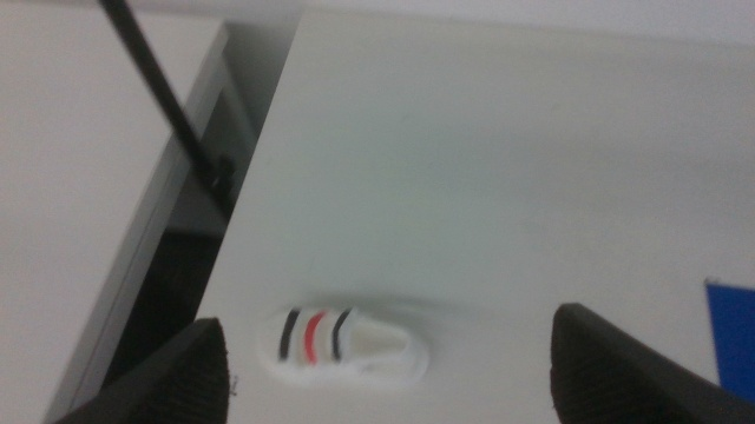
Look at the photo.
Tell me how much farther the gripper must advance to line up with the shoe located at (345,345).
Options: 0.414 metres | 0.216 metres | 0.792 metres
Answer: 0.216 metres
